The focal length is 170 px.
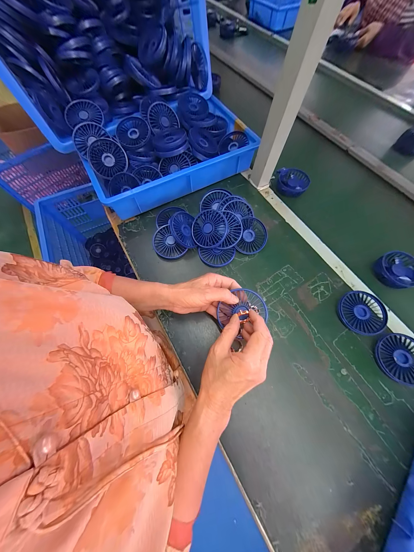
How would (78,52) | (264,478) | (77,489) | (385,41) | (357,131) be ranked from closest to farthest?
(77,489), (264,478), (78,52), (357,131), (385,41)

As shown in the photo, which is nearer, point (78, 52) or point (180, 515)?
point (180, 515)

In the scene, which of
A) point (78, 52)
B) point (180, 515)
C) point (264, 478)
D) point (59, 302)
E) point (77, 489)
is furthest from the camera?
point (78, 52)

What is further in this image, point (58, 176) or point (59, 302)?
point (58, 176)

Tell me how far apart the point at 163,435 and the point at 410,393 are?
43.5 cm

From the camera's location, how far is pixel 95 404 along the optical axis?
15.8 cm

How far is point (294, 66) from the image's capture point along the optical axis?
0.289 metres

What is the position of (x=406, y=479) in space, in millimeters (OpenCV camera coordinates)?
(310, 317, 272)

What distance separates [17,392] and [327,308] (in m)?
0.464

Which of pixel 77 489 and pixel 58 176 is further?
pixel 58 176

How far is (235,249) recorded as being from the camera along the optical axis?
0.416m

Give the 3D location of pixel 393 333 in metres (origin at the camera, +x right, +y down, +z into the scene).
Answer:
(0.362, 0.112, 0.338)

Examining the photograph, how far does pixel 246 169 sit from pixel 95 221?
984 mm

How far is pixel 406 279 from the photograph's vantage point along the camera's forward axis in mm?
400

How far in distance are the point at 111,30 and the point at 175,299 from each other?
695 millimetres

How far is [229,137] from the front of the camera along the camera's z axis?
0.502m

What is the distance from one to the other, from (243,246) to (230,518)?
2.982 ft

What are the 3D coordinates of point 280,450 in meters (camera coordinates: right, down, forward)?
(0.122, 0.289, 0.290)

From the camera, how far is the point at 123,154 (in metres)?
0.441

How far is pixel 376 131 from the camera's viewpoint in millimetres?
752

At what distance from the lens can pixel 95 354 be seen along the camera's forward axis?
0.606 ft

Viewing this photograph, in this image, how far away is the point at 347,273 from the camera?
41.1cm

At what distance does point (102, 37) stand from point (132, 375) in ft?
2.552
